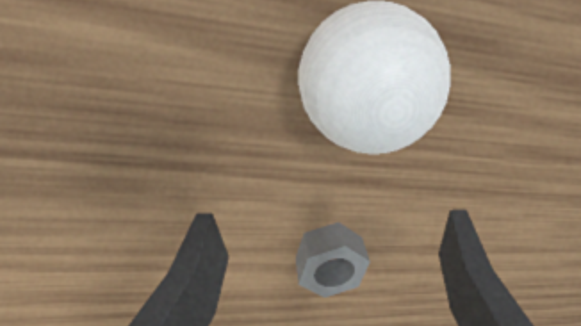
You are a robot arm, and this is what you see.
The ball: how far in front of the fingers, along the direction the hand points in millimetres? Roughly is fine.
46
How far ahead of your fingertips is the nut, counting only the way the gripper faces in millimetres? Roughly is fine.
66
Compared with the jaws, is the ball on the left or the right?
right
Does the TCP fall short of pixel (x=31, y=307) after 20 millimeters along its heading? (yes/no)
Yes.
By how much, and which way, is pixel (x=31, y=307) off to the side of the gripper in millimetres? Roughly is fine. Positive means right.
-177
